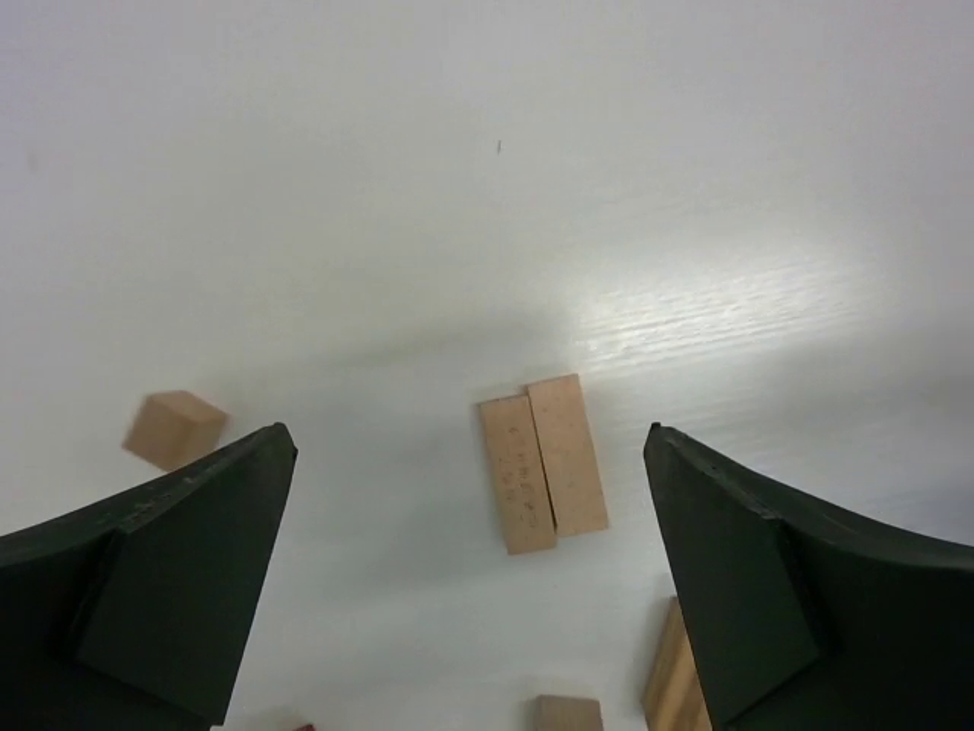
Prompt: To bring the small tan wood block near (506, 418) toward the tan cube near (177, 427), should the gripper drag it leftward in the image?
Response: yes

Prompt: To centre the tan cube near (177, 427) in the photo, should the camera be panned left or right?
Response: left

